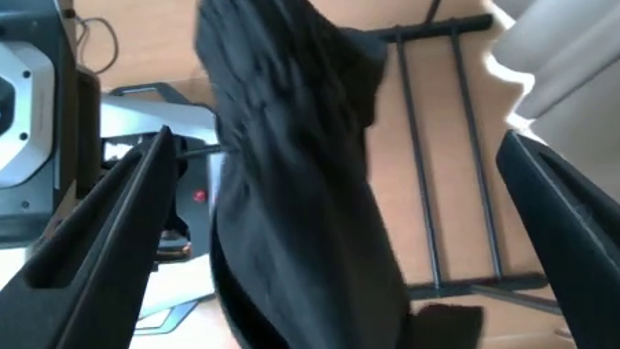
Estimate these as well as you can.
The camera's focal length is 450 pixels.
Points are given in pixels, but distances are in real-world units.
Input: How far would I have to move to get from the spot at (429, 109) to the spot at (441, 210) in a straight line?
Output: 286 millimeters
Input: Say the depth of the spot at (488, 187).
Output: 1195 millimeters
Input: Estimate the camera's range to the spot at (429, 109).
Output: 1238 millimeters
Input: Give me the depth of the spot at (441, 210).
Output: 1196 millimeters
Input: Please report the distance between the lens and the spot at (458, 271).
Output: 1174 millimeters
